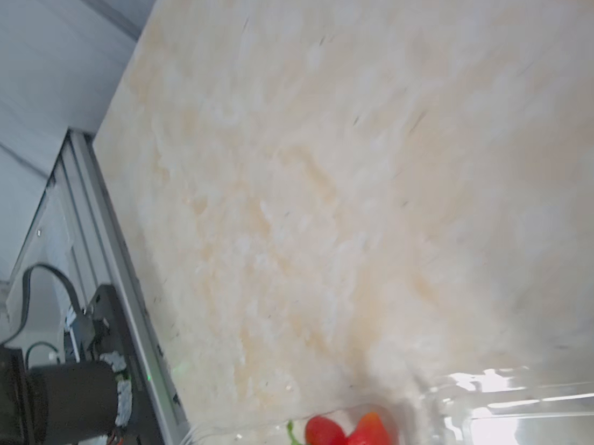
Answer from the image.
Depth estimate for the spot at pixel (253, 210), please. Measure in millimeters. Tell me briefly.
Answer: 252 mm.
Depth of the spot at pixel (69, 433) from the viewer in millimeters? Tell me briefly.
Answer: Maybe 278 mm.
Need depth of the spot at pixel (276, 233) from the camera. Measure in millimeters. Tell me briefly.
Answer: Close to 235 mm.
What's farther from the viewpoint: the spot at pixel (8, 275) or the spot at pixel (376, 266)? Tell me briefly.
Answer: Probably the spot at pixel (8, 275).
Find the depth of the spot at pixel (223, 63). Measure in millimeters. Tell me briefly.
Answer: Depth: 297 mm.
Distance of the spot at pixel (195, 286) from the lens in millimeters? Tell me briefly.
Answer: I'd estimate 285 mm.
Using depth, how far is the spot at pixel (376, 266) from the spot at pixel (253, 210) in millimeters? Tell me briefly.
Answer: Roughly 102 mm.
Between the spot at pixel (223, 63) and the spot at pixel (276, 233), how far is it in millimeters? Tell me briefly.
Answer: They're about 137 mm apart.
